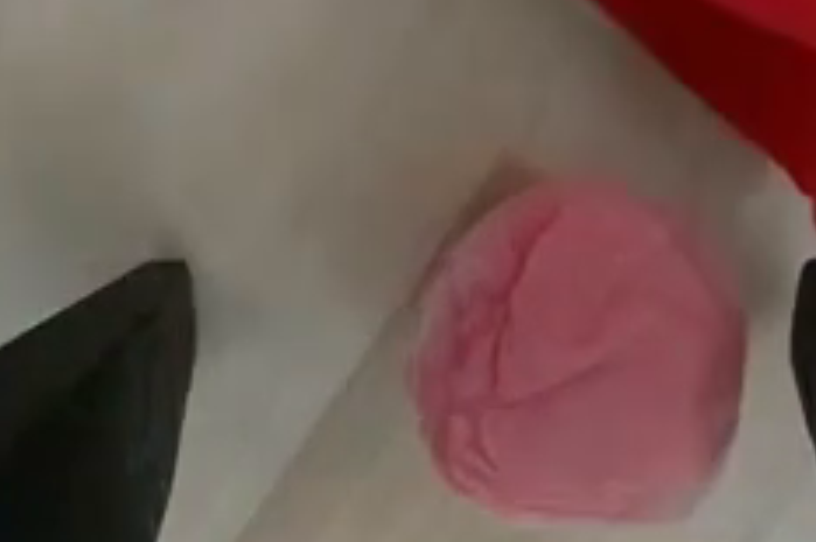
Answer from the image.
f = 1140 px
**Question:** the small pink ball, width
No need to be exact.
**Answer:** 3 centimetres

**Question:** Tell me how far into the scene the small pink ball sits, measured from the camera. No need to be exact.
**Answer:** 9 centimetres

